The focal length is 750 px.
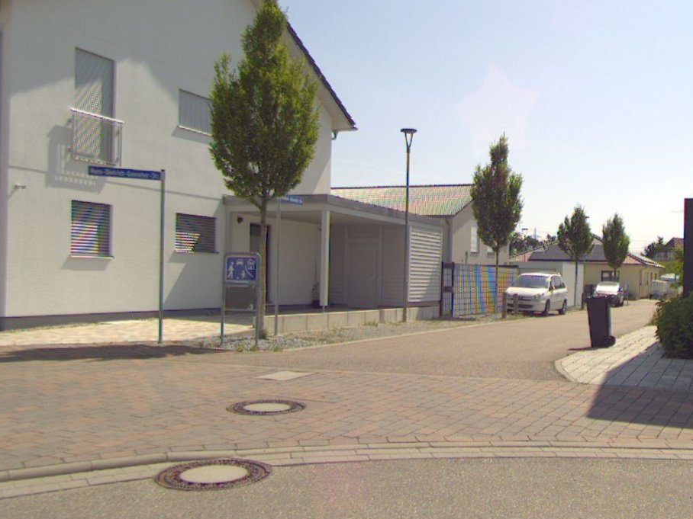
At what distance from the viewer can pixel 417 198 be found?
168 ft

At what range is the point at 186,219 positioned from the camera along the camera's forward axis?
1949 cm

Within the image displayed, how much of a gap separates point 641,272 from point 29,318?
6326cm

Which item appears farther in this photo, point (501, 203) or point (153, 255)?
point (501, 203)

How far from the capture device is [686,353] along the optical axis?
1109 cm

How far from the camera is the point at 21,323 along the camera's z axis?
1545 cm

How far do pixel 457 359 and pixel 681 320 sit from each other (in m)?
3.74

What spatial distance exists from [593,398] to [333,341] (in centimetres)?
687

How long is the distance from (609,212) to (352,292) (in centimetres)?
3489

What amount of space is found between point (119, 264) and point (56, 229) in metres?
1.75

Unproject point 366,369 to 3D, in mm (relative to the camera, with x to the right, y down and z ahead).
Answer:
(285, 1383, 9874)

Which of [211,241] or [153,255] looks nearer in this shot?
[153,255]

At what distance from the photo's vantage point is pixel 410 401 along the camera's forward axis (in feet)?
24.9

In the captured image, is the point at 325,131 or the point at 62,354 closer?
the point at 62,354

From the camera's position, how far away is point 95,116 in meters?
17.0

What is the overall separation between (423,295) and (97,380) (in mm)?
16725

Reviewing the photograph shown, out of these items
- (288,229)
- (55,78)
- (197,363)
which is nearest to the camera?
(197,363)

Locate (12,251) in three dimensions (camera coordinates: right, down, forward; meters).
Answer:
(-6.23, -0.14, 15.29)

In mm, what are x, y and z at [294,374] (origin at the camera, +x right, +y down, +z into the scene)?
(-609, 1365, 9408)

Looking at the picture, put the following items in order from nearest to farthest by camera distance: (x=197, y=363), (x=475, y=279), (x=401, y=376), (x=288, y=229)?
(x=401, y=376) < (x=197, y=363) < (x=288, y=229) < (x=475, y=279)

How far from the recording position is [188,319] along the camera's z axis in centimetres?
1683

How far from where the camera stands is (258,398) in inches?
311

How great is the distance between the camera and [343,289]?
2439cm
